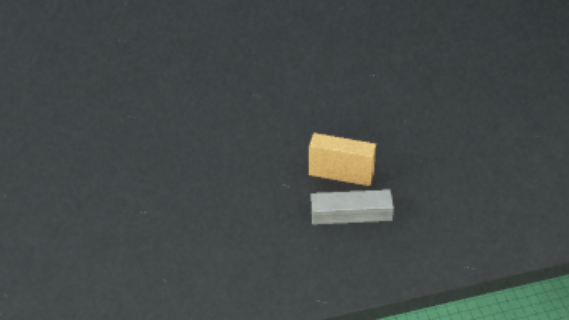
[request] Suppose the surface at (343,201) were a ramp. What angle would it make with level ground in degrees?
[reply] Approx. 2 degrees
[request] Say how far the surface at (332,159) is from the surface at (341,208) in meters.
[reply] Approx. 0.07 meters
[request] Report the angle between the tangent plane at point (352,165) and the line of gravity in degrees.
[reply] Approx. 0 degrees
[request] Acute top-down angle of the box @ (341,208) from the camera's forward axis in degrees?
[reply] Approx. 89 degrees
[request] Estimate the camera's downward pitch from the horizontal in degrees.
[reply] Approx. 46 degrees
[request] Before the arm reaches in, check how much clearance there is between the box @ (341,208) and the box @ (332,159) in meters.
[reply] Approx. 0.03 meters
